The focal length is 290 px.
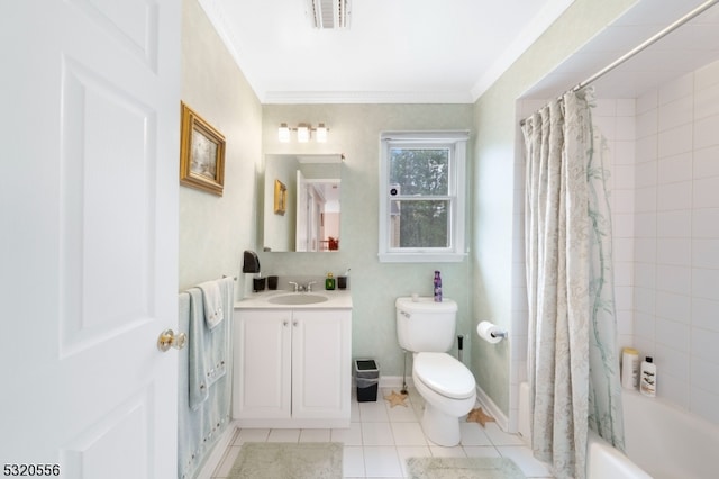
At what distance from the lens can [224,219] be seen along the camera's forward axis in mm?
1786

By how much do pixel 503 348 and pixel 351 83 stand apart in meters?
2.27

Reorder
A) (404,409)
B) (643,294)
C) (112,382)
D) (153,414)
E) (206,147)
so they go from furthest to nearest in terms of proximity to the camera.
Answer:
(404,409), (643,294), (206,147), (153,414), (112,382)

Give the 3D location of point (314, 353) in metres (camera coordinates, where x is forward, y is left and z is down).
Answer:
(1.90, 0.30, 0.75)

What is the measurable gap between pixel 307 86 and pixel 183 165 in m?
1.41

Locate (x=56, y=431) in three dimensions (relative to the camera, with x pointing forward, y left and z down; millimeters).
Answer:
(548, 575, 364)

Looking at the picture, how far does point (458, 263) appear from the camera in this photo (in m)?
2.51

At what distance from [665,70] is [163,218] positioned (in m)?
2.43

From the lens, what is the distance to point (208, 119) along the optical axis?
155 centimetres

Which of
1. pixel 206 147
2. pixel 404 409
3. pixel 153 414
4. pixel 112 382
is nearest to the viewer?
pixel 112 382

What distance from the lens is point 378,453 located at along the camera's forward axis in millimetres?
1732

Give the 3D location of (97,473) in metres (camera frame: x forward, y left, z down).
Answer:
(0.64, 0.58, 0.52)

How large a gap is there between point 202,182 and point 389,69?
1532 millimetres

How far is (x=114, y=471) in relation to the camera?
0.69 meters

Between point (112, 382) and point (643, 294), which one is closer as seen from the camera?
point (112, 382)

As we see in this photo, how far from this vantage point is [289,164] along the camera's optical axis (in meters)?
2.42

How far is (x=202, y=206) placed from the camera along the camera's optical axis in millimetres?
1526

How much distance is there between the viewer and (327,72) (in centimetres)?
215

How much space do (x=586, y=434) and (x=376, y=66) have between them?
2.44m

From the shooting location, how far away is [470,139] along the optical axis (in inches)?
97.9

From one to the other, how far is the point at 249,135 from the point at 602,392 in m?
2.60

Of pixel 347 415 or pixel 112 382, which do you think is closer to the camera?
pixel 112 382

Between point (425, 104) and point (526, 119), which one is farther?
point (425, 104)
